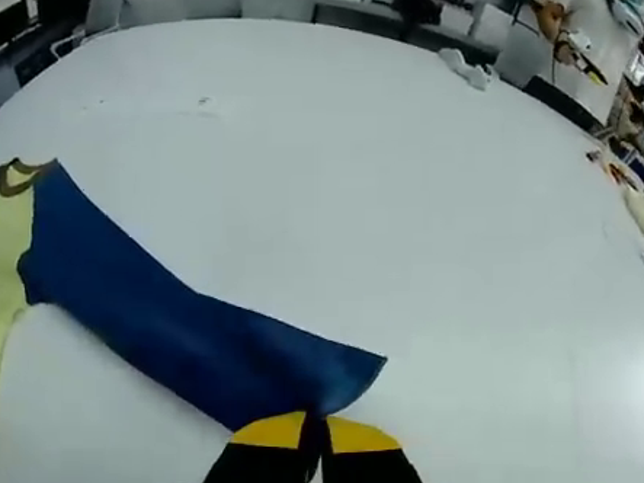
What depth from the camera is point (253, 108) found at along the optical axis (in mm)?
387

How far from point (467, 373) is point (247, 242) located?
215 millimetres

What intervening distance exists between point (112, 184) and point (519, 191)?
1.752ft

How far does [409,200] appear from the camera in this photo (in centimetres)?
32.0

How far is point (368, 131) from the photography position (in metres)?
0.389

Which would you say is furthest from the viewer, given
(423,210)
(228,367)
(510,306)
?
(423,210)

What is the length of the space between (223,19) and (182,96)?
0.563m

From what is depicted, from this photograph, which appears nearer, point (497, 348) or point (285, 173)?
point (497, 348)

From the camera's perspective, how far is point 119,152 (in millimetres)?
307

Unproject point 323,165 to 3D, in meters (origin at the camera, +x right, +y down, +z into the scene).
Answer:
(0.002, -0.084, 0.331)

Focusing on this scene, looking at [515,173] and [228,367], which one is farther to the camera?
[515,173]

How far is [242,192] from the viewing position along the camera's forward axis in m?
0.288

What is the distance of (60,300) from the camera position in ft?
0.599

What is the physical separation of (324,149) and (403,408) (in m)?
0.282

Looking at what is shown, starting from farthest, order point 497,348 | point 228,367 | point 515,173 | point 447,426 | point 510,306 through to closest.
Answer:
point 515,173
point 510,306
point 497,348
point 447,426
point 228,367

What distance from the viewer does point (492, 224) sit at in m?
0.325

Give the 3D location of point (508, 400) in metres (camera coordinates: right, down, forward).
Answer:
(0.164, 0.131, 0.202)

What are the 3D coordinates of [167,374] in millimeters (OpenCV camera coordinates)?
(-95, 80, 158)

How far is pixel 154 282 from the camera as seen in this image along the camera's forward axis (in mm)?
196

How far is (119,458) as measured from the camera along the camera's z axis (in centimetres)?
13.5

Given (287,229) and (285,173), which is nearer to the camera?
(287,229)

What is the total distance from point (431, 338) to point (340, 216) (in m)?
0.137

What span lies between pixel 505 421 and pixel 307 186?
28.8cm
